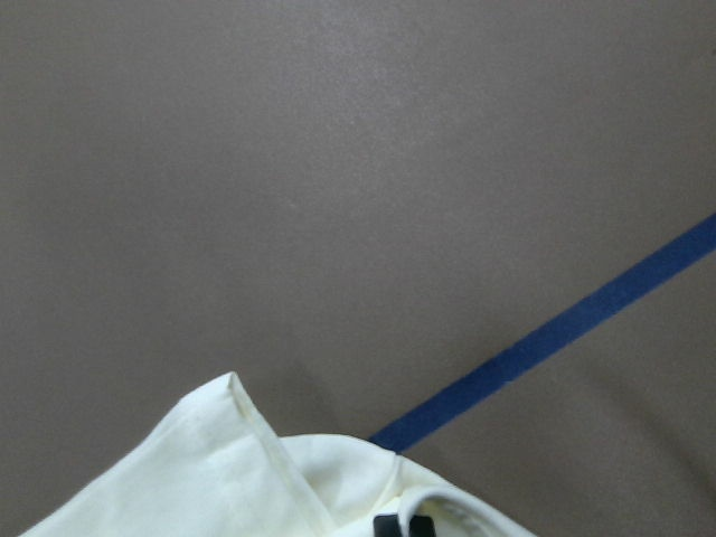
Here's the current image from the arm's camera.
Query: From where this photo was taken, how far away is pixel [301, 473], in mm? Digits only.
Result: 172
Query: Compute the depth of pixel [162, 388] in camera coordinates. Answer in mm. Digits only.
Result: 187
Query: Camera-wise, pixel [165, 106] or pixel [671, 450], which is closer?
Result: pixel [671, 450]
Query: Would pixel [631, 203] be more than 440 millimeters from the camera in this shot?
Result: No.
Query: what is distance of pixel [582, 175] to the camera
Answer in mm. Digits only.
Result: 185
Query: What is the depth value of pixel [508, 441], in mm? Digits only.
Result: 172
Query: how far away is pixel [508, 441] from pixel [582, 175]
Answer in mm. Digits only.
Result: 97
